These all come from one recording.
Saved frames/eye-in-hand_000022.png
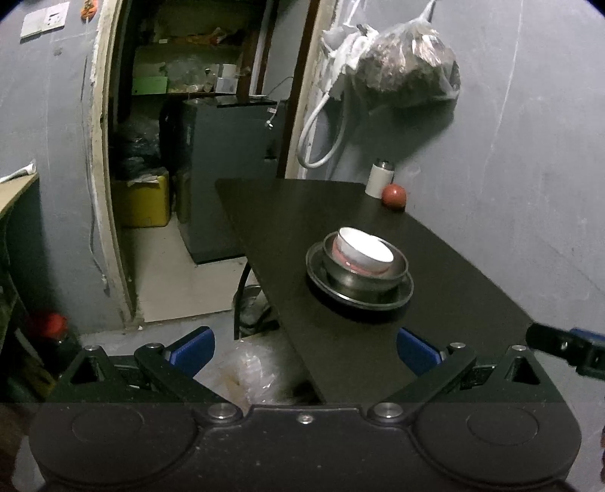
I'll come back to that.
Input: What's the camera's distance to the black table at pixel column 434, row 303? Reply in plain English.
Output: From the viewpoint of this photo, the black table at pixel column 434, row 303 is 0.432 meters away.
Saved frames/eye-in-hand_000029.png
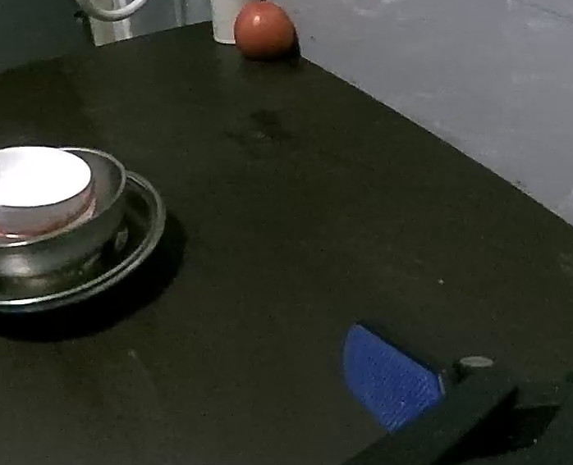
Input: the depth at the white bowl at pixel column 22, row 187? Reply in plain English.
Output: Along the camera's viewing axis, the white bowl at pixel column 22, row 187 is 0.361 meters out.
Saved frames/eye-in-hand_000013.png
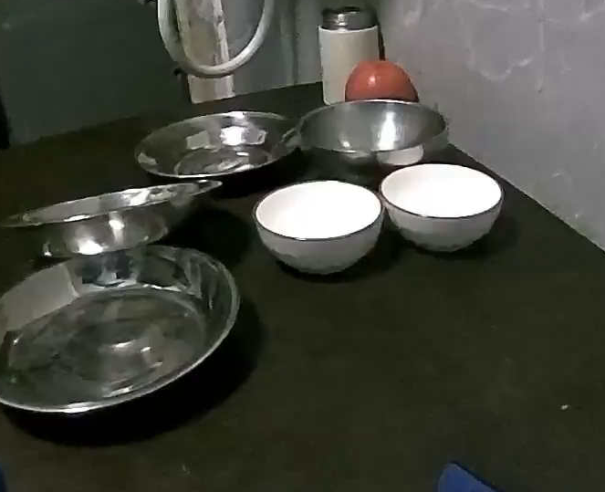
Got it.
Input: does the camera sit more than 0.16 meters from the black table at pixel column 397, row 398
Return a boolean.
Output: true
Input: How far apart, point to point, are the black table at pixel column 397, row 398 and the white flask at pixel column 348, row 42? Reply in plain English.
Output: Measured point to point, the black table at pixel column 397, row 398 and the white flask at pixel column 348, row 42 are 0.475 meters apart.
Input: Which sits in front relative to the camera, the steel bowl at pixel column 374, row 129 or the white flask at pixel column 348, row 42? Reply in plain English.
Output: Of the steel bowl at pixel column 374, row 129 and the white flask at pixel column 348, row 42, the one in front from the camera's view is the steel bowl.
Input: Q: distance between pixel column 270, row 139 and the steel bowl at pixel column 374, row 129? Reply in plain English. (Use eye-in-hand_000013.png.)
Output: The direct distance between pixel column 270, row 139 and the steel bowl at pixel column 374, row 129 works out to 0.107 meters.
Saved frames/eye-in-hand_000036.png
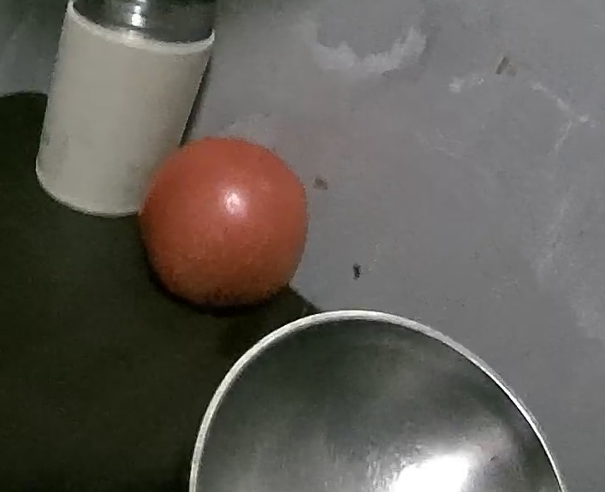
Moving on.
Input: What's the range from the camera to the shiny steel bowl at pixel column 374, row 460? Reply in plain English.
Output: Looking through the camera, the shiny steel bowl at pixel column 374, row 460 is about 0.184 meters away.
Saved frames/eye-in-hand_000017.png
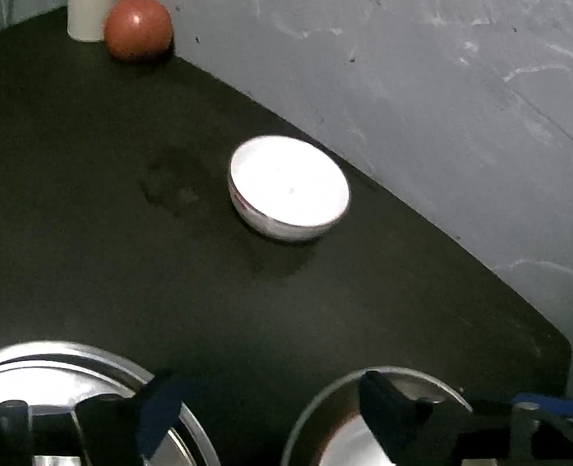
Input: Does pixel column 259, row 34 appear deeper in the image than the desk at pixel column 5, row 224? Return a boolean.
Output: true
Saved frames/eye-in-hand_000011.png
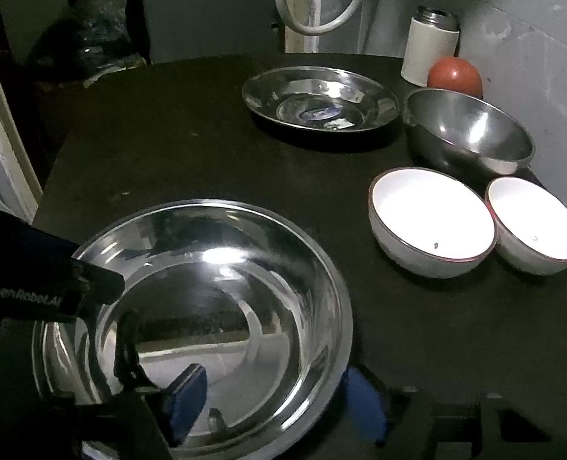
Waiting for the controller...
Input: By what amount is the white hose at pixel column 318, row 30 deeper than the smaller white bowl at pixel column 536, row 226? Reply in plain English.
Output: The front-to-back separation from the smaller white bowl at pixel column 536, row 226 back to the white hose at pixel column 318, row 30 is 0.389 meters.
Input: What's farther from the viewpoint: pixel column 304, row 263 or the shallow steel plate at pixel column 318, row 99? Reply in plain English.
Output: Out of pixel column 304, row 263 and the shallow steel plate at pixel column 318, row 99, the one further from the camera is the shallow steel plate at pixel column 318, row 99.
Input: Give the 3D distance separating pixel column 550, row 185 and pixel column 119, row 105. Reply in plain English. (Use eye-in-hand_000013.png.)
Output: The actual distance between pixel column 550, row 185 and pixel column 119, row 105 is close to 1.070 meters.
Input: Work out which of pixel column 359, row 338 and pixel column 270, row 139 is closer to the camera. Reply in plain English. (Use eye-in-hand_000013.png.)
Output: Out of pixel column 359, row 338 and pixel column 270, row 139, closest to the camera is pixel column 359, row 338.
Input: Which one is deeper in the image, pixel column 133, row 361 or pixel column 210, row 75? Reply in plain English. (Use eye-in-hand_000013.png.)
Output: Comparing pixel column 133, row 361 and pixel column 210, row 75, the more distant object is pixel column 210, row 75.
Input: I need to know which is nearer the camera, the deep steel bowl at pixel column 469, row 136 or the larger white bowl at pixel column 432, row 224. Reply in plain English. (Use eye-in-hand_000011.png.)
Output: For the deep steel bowl at pixel column 469, row 136 versus the larger white bowl at pixel column 432, row 224, closer to the camera is the larger white bowl.
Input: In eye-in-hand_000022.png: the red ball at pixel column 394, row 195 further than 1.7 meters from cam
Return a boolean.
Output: false
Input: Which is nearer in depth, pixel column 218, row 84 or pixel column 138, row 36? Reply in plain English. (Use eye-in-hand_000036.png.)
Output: When pixel column 218, row 84 and pixel column 138, row 36 are compared by distance to the camera, the closer is pixel column 138, row 36.
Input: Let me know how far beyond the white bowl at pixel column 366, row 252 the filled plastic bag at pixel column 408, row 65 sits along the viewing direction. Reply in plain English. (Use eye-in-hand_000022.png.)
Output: The camera's distance to the filled plastic bag at pixel column 408, row 65 is greater than its distance to the white bowl at pixel column 366, row 252 by 0.143 meters.
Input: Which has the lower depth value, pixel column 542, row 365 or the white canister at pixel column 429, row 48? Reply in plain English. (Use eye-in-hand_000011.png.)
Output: For pixel column 542, row 365 versus the white canister at pixel column 429, row 48, closer to the camera is pixel column 542, row 365.
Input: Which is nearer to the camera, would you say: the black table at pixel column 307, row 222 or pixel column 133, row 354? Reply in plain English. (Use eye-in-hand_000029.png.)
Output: When the black table at pixel column 307, row 222 and pixel column 133, row 354 are compared by distance to the camera, the closer is pixel column 133, row 354.
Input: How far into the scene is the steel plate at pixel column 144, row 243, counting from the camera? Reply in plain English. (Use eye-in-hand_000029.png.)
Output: From where the picture was taken, the steel plate at pixel column 144, row 243 is about 0.380 meters away.
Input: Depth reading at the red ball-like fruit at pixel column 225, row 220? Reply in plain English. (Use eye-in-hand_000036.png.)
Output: The estimated depth of the red ball-like fruit at pixel column 225, row 220 from the camera is 0.241 meters.
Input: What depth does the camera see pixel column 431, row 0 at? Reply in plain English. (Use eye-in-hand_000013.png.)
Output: Pixel column 431, row 0 sits 0.615 meters from the camera.
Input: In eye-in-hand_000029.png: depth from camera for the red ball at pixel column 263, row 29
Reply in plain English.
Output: The camera sees the red ball at pixel column 263, row 29 at a depth of 0.684 meters.
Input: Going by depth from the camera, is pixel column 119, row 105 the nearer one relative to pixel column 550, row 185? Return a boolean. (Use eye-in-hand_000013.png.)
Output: false
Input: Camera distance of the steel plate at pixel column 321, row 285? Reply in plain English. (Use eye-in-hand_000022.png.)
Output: The steel plate at pixel column 321, row 285 has a depth from the camera of 0.364 meters.
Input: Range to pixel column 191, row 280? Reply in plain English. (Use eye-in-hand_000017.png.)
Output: Relative to the camera, pixel column 191, row 280 sits at a depth of 0.270 meters.
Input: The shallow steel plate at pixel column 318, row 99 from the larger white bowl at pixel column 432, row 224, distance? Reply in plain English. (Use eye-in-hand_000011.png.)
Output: From the shallow steel plate at pixel column 318, row 99 to the larger white bowl at pixel column 432, row 224 it is 0.219 meters.
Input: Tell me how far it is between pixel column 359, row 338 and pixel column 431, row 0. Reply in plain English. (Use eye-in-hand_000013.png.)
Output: Between pixel column 359, row 338 and pixel column 431, row 0, the distance is 0.373 meters.
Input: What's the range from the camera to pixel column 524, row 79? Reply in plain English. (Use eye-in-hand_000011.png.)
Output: The camera sees pixel column 524, row 79 at a depth of 0.341 meters.
